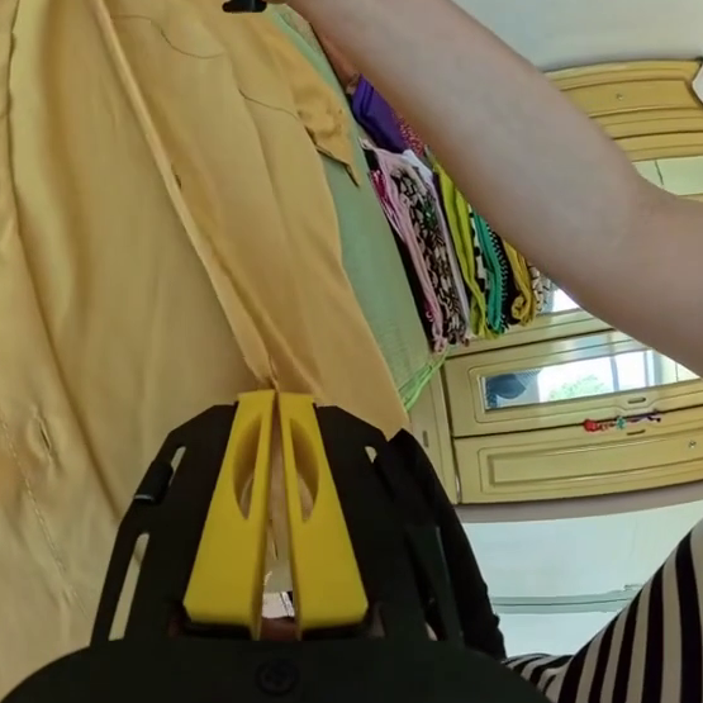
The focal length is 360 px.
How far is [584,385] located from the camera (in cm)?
170.2

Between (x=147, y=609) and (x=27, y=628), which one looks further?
(x=27, y=628)

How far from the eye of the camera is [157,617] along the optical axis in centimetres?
4.7

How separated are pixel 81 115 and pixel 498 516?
7.614 feet

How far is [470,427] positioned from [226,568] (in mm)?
2108

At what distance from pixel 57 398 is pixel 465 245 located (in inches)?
32.84

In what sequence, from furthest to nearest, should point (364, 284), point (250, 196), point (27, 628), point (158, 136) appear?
point (364, 284) → point (250, 196) → point (158, 136) → point (27, 628)

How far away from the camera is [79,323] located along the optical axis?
0.14 m

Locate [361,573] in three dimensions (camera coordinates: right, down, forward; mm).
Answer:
(4, 45, 65)

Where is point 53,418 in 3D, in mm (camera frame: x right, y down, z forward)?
(-133, 26, 121)

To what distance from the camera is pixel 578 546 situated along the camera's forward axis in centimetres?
166.4

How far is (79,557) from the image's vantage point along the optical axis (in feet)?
0.37

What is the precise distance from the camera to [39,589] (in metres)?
0.09

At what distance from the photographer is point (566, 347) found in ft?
5.67

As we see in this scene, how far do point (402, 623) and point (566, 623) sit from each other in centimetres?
269.6

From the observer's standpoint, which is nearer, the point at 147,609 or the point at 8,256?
the point at 147,609

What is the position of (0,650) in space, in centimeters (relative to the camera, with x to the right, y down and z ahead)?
(-13.9, 11.9, 6.0)

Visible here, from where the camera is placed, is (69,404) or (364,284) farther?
(364,284)

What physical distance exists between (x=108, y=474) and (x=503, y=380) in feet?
6.61

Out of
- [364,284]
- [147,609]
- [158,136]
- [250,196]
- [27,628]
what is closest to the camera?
[147,609]

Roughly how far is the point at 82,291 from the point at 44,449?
0.08m

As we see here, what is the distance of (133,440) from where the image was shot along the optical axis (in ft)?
0.53

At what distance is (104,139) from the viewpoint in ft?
0.58
